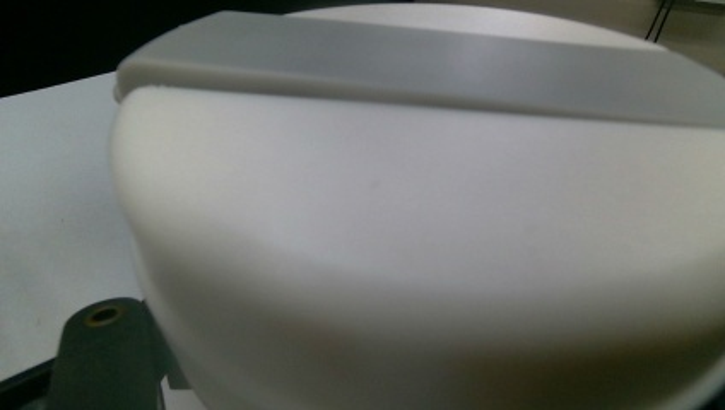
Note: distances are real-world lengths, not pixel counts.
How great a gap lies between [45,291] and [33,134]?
17.3 cm

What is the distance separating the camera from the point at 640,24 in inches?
40.17

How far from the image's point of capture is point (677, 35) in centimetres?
99.3

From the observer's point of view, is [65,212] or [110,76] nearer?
[65,212]

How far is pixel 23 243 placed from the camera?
0.19 metres

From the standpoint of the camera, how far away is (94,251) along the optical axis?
18.3 centimetres

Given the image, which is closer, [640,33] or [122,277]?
[122,277]

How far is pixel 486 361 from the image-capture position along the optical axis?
58mm

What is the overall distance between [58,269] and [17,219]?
0.06 metres

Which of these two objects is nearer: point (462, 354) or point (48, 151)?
point (462, 354)

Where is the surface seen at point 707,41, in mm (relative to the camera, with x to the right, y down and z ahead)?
(900, -425, 967)

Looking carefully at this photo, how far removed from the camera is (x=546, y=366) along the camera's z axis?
0.06m

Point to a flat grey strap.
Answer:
[445,72]

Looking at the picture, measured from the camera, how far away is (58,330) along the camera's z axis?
0.15 metres

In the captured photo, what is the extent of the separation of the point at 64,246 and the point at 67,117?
16.4 centimetres

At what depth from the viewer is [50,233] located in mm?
193

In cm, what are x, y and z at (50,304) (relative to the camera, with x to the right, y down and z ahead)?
(-13.4, 4.3, 15.9)
